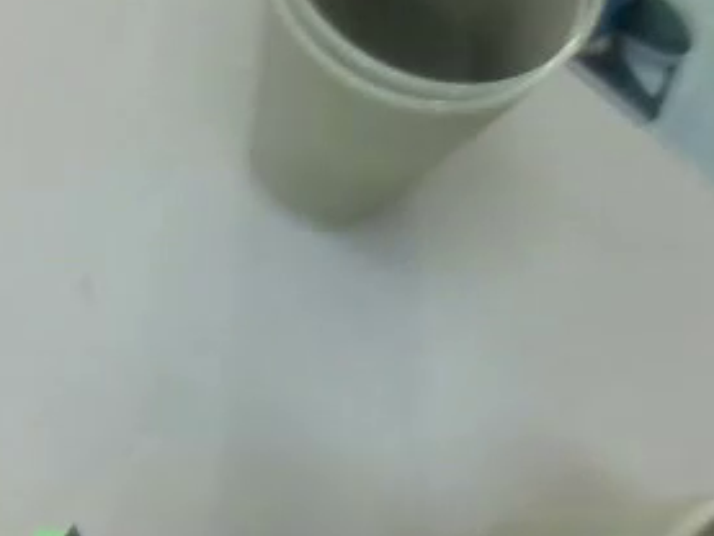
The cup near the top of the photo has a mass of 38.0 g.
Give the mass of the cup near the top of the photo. 38.0 g
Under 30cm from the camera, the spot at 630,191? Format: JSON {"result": false}
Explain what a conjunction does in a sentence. A conjunction joins words, phrases or clauses together.
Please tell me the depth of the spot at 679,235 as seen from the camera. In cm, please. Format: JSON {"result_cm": 39.3}
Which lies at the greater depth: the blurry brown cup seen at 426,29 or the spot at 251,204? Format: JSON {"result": "spot at 251,204"}
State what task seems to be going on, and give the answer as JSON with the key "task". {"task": "probably handling or moving cups on a table"}
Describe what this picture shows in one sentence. A blurry view looks down on a pale surface with a beige cup near the top, part of another similar object at the bottom right, and something dark and blue beyond the surface's edge.
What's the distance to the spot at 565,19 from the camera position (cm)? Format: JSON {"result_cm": 22.9}
